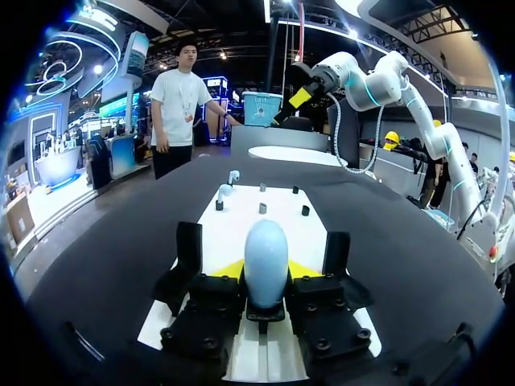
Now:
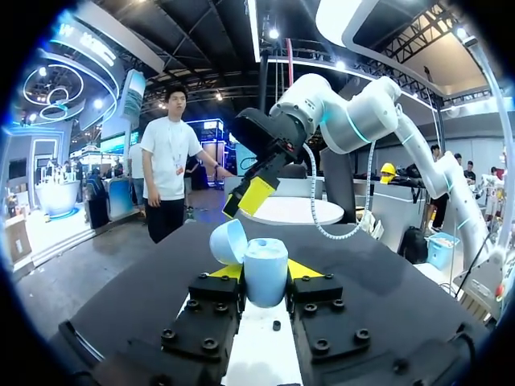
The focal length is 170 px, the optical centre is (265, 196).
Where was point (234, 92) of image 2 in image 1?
[239, 51]
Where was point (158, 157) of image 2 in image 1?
[168, 105]
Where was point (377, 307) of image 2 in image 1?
[389, 217]
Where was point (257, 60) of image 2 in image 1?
[267, 21]
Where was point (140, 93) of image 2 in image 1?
[143, 53]
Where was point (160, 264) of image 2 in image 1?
[182, 180]
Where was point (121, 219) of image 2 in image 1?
[124, 176]
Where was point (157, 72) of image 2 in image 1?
[160, 33]
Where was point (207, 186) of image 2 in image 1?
[208, 143]
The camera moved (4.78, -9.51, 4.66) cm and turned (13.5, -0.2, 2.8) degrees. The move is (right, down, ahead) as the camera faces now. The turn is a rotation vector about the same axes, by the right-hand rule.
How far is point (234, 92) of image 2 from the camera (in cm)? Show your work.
Match in image 1: (239, 51)
Lens distortion: too large to triangulate
Depth ≈ 494.0 cm
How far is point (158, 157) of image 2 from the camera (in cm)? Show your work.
Match in image 1: (168, 105)
Lens distortion: too large to triangulate
Depth ≈ 101.2 cm
